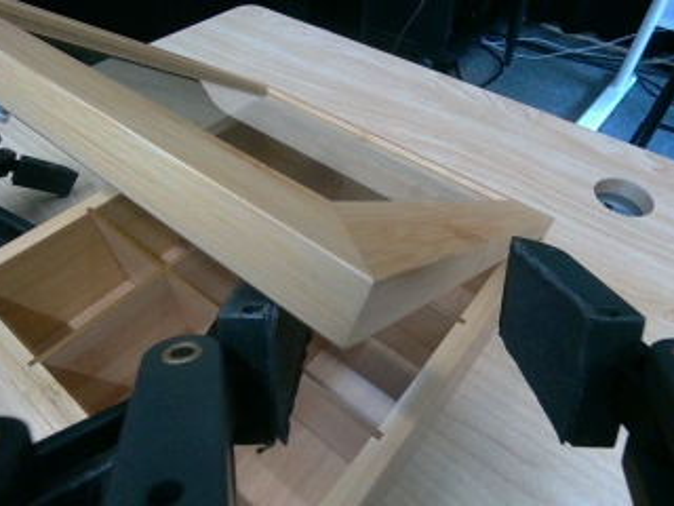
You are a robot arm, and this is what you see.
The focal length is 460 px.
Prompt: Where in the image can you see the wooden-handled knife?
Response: Wooden-handled knife not found.

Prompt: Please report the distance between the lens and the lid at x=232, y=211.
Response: 83 mm.

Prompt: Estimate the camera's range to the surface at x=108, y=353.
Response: 243 mm.

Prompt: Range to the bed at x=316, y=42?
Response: Can't see any bed.

